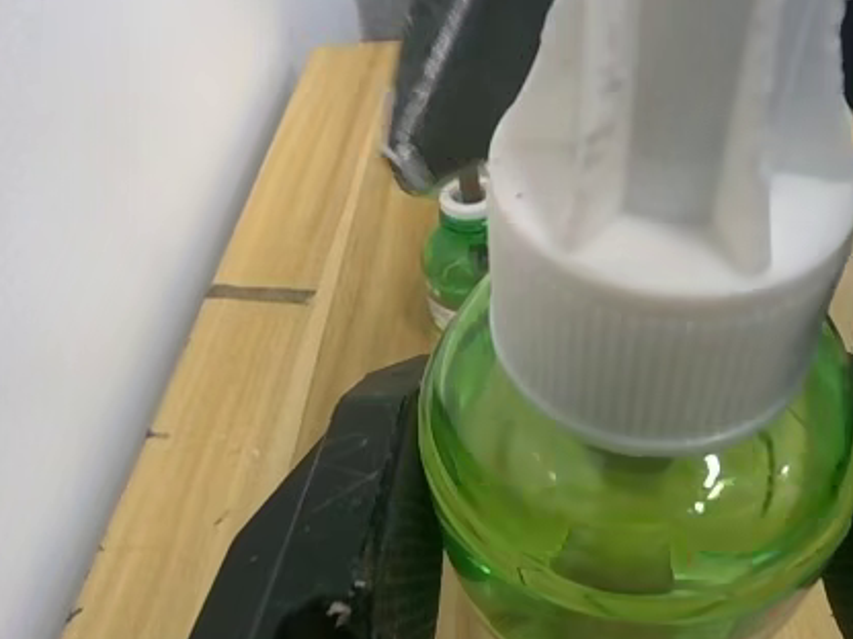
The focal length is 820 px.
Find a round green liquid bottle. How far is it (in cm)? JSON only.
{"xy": [630, 576], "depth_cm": 6.4}
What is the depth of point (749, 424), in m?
0.060
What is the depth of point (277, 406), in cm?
28.8
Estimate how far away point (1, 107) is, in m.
0.264
